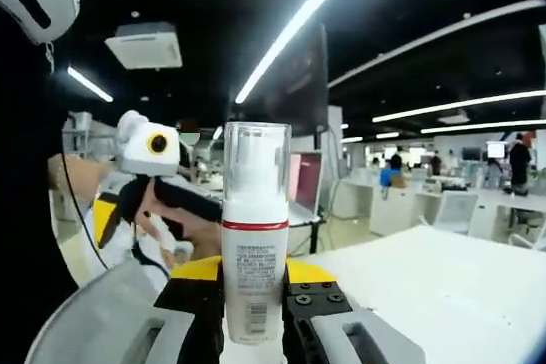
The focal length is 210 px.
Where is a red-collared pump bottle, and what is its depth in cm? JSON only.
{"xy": [257, 147], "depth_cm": 8.3}
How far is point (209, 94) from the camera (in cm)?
473.6
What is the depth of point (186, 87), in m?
4.328
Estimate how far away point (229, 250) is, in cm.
8.4
